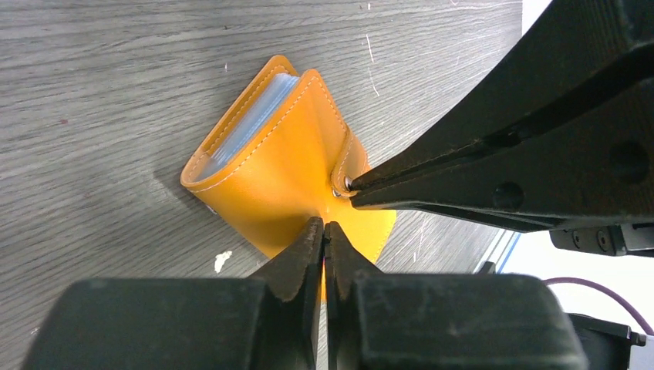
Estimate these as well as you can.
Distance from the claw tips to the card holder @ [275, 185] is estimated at thirty-four millimetres.
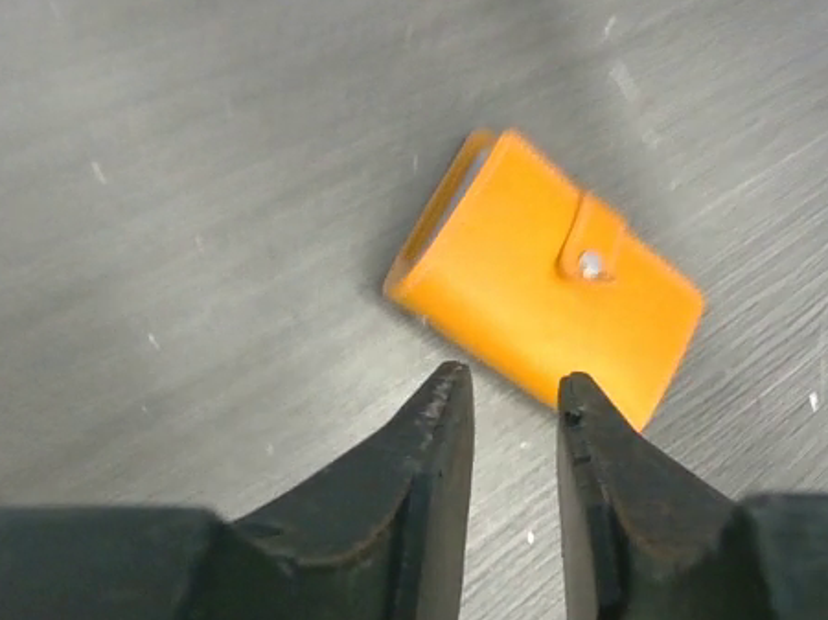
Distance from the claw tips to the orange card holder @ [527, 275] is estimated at one hundred twenty-one millimetres.
